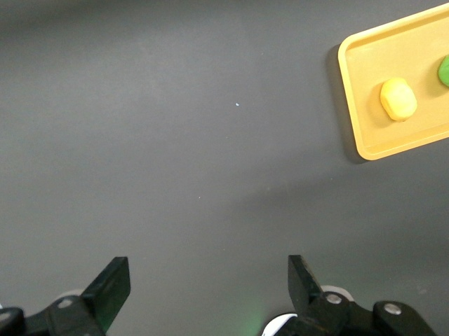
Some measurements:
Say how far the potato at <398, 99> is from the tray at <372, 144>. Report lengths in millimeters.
about 114 millimeters
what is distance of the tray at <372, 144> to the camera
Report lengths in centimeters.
about 61.2 centimeters
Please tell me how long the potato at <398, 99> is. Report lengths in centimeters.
about 8.7 centimeters
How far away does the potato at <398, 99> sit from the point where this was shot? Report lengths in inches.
about 21.1 inches
